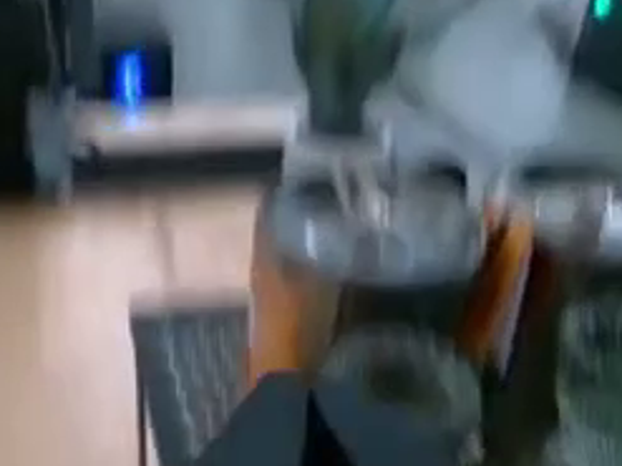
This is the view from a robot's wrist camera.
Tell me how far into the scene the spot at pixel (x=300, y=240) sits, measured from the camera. 10.1 in.
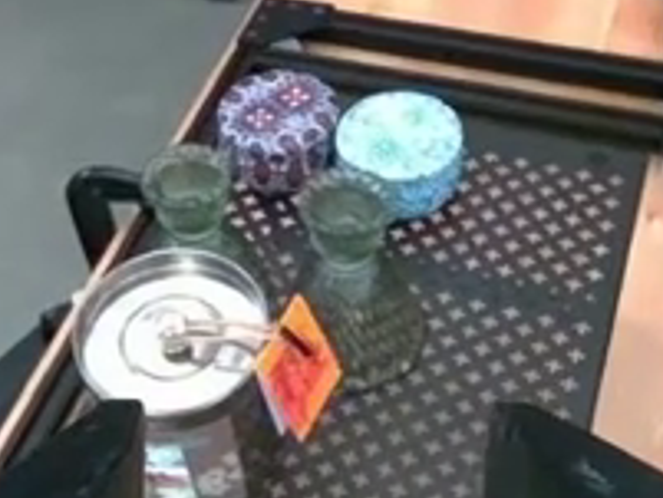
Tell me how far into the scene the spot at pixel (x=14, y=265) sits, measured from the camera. 70.8 in.
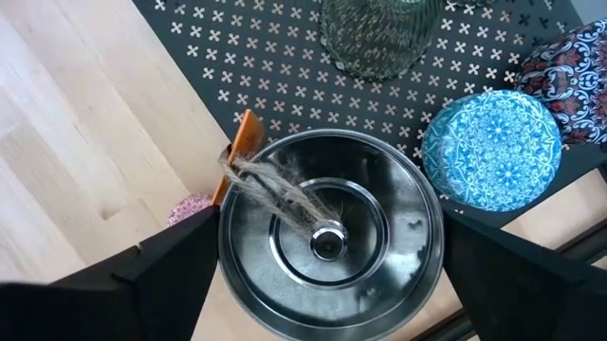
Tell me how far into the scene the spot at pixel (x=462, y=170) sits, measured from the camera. 6.1 in.
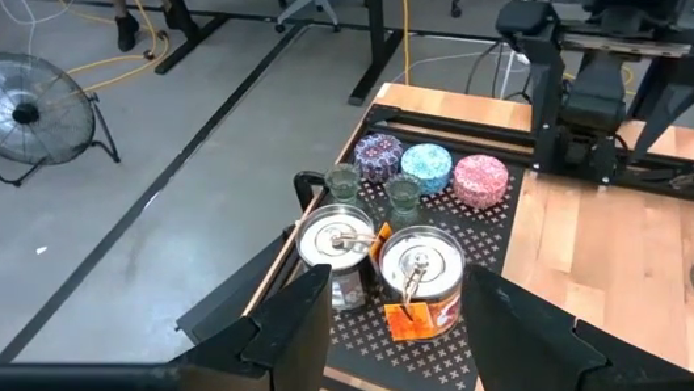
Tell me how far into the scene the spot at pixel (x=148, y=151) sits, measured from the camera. 87.3 in.
